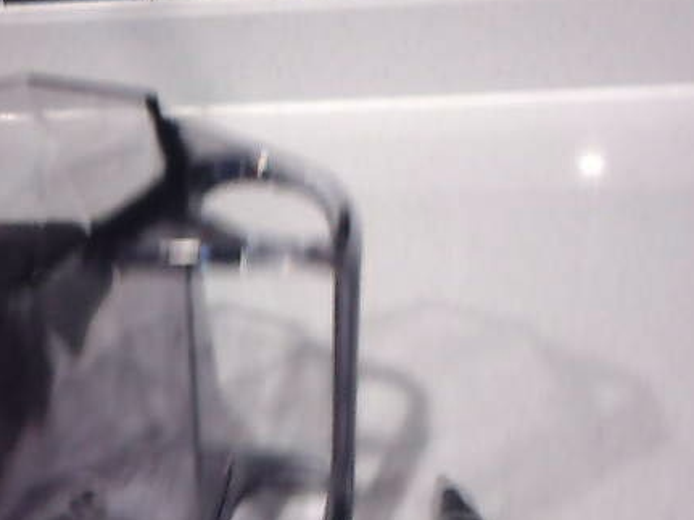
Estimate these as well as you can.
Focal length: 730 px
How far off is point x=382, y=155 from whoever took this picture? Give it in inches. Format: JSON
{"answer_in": 13.0}
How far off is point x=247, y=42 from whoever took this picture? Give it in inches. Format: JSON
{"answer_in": 14.2}
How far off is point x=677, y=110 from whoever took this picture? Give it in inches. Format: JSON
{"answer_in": 13.6}
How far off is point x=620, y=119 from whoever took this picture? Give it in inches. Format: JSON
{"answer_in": 13.5}
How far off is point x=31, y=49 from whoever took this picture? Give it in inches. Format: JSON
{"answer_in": 14.5}
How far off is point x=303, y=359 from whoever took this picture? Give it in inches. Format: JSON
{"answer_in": 8.8}
